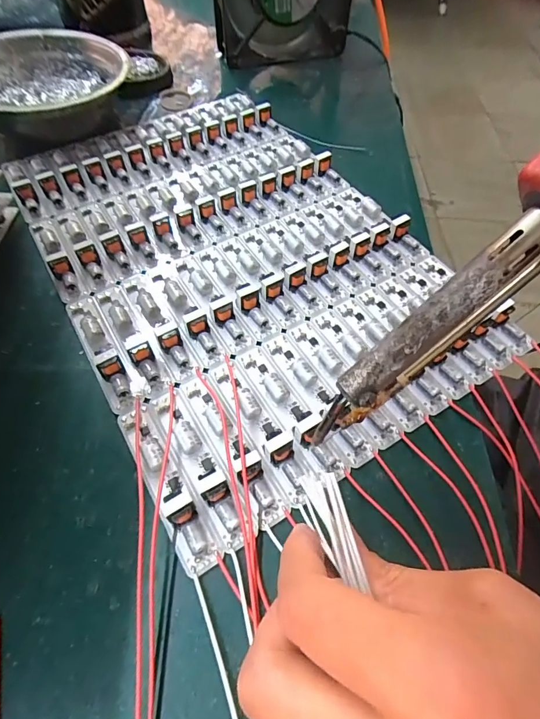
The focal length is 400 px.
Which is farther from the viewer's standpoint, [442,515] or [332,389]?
[332,389]

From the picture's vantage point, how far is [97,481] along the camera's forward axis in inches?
6.60

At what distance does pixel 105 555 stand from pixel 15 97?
14.06 inches

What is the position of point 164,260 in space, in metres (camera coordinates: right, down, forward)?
(-0.062, -0.058, 0.233)

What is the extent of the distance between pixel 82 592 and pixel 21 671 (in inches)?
1.04

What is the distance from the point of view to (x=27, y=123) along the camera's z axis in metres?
0.281

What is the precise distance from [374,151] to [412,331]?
23.0 centimetres

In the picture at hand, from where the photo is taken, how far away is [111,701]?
0.130 meters

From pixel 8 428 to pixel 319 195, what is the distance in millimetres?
222

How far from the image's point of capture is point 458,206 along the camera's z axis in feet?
4.633

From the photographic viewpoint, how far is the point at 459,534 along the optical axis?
0.516ft

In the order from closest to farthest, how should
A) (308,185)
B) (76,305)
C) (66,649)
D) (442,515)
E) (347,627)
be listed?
(347,627) → (66,649) → (442,515) → (76,305) → (308,185)

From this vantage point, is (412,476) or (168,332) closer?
(412,476)

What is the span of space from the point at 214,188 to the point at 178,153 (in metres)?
0.054

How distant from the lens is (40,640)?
13.9cm

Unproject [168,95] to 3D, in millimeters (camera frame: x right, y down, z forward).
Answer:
(-91, -237, 354)

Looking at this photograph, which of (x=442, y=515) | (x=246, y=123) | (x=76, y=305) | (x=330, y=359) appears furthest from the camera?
(x=246, y=123)

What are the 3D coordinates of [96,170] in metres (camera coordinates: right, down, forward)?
(-0.118, -0.129, 0.269)

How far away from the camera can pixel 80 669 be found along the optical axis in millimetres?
135

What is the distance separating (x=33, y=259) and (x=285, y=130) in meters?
0.203

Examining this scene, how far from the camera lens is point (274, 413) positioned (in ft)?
0.598

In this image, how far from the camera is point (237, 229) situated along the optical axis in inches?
9.74

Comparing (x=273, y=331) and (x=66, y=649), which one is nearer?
(x=66, y=649)
